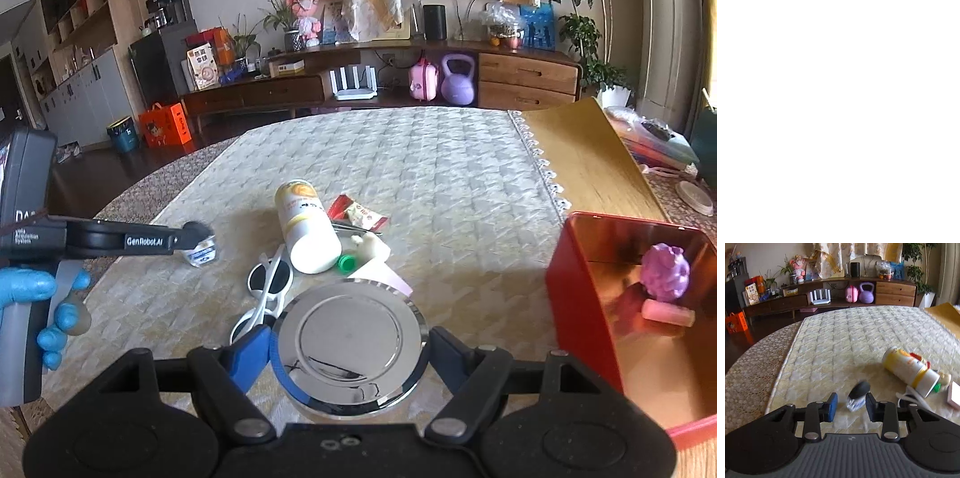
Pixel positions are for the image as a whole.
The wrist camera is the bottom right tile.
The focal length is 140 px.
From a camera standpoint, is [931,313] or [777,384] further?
[931,313]

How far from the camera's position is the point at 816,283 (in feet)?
5.007

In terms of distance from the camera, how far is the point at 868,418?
0.185 m

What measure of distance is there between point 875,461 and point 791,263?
6.939 feet

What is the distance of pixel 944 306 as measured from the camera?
0.490 m

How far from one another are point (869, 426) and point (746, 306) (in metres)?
2.337

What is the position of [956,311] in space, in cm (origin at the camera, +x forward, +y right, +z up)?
(43.9, 53.3, 24.2)

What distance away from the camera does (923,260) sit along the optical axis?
1135 mm

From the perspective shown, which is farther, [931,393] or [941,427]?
[931,393]

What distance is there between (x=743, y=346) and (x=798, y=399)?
5.380 feet

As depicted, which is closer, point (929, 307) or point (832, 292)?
point (929, 307)

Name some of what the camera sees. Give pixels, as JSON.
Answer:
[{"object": "small black-capped bottle", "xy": [858, 396]}]

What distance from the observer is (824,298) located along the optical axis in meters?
1.692

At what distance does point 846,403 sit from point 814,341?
20.5cm

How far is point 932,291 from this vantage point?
1295mm

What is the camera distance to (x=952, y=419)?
6.09 inches

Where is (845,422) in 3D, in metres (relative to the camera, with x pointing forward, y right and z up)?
(0.183, 0.004, -0.091)

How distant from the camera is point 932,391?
204 millimetres
